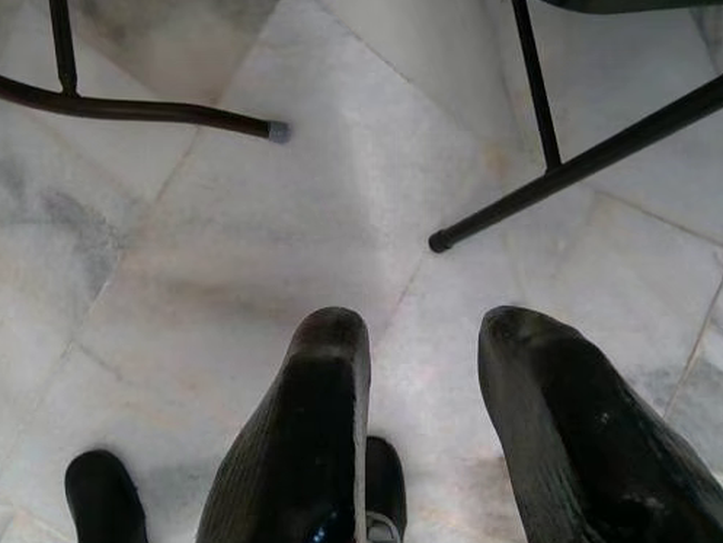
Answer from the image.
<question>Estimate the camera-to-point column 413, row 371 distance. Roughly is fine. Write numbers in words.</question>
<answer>Sixty-five centimetres.</answer>
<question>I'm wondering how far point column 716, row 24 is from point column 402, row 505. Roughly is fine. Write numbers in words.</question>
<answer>Sixty-seven centimetres.</answer>
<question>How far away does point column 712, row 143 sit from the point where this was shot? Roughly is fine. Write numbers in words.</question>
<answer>Sixty-nine centimetres.</answer>
